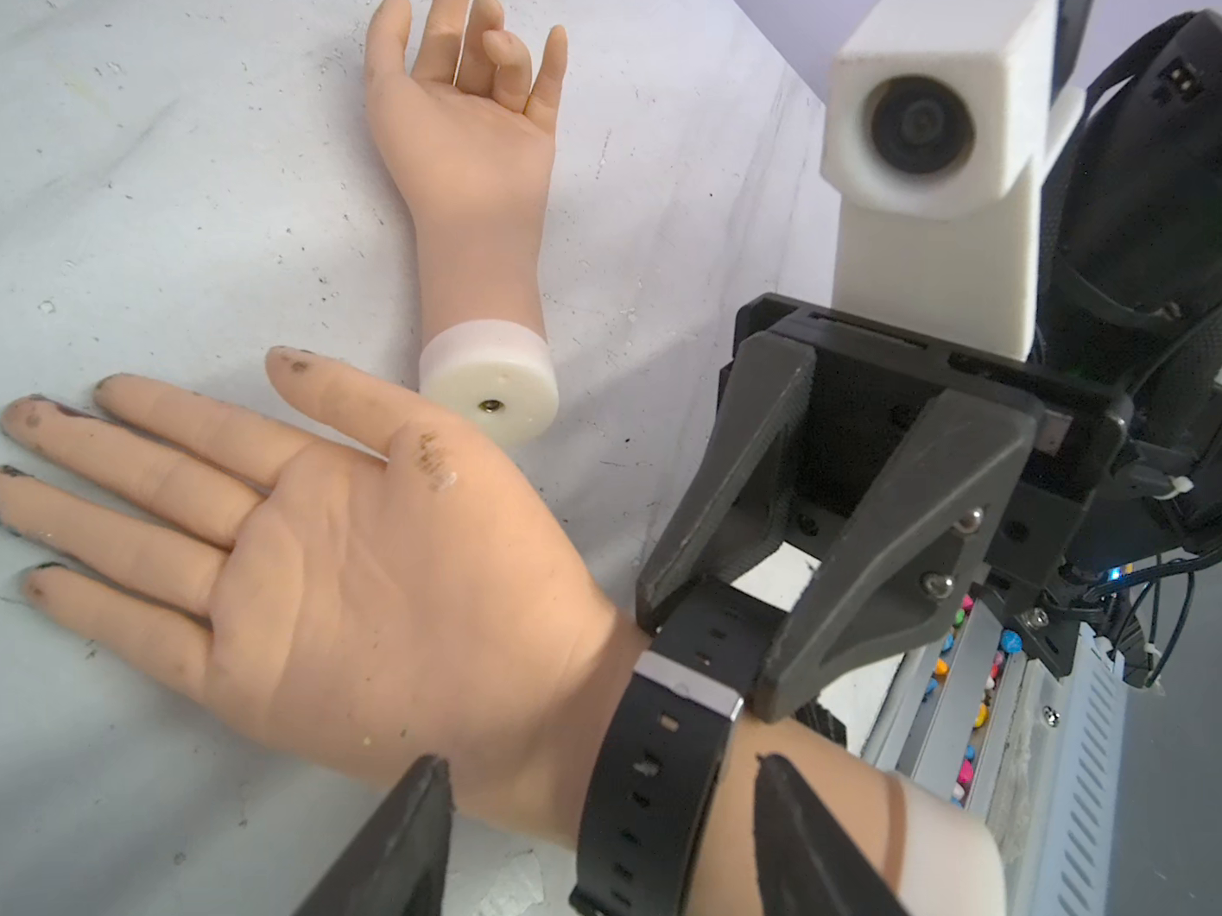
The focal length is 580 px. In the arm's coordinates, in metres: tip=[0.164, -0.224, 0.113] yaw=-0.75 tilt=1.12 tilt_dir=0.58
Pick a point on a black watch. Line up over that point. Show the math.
Black watch: pixel (660, 760)
Spot straight below the gripper: (532, 808)
Error right in the image ≈ 0.014 m
Error up in the image ≈ 0.005 m
Image right, in the arm's axes = (cos(yaw), sin(yaw)) = (cos(-0.75), sin(-0.75)) = (0.732, -0.682)
Image up, in the arm's axes = (-sin(yaw), cos(yaw)) = (0.682, 0.732)
Move = error right × image right + error up × image up = 0.014 × (0.732, -0.682) + 0.005 × (0.682, 0.732) = (0.014, -0.006) m
New position = tip + move = (0.164, -0.224) + (0.014, -0.006) = (0.178, -0.230) m
Length of the move = √(0.014² + (-0.006)²) = 0.015 m
Lined up already (within 0.02 m)? 0.015 < 0.02, so yes
